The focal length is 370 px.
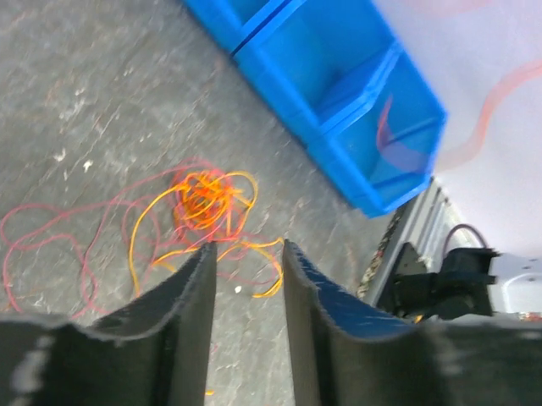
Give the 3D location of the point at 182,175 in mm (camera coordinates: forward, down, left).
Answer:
(402, -31, 99)

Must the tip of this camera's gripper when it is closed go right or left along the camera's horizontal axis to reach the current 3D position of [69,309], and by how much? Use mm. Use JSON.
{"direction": "left", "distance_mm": 160}

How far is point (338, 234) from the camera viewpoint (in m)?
0.545

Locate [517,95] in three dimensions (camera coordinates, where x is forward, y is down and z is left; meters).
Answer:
(0.624, -0.181, -0.410)

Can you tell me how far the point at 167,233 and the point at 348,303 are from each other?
0.312 m

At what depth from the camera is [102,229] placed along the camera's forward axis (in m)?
0.331

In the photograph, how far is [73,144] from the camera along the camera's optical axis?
0.334 metres

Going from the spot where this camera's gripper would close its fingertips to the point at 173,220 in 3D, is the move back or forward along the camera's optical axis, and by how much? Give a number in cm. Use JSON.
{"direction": "forward", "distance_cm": 23.1}

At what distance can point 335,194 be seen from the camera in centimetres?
56.6

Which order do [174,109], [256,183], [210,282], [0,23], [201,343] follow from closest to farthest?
[201,343]
[210,282]
[0,23]
[174,109]
[256,183]

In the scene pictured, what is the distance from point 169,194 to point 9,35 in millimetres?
208

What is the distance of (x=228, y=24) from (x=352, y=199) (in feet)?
0.971

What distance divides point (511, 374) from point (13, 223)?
345 mm

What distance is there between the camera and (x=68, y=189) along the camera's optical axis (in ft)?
1.054

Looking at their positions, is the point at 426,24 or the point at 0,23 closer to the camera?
the point at 0,23

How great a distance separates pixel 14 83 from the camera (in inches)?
12.40

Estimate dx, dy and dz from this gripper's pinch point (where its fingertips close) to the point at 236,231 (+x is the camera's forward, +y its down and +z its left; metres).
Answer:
(0.280, 0.014, 0.032)

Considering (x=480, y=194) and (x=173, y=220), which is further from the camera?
(x=480, y=194)

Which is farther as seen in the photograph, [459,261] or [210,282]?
[459,261]

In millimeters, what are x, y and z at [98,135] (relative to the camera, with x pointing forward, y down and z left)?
(352, -67, 171)

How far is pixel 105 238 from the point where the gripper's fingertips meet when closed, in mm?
233

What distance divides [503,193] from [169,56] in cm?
67.5

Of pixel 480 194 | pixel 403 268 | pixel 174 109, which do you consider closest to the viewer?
pixel 174 109

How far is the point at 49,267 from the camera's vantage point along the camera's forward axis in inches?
11.64

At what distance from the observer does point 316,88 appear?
1.972ft

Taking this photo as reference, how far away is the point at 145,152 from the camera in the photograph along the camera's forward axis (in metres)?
0.380

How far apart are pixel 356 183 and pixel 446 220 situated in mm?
356
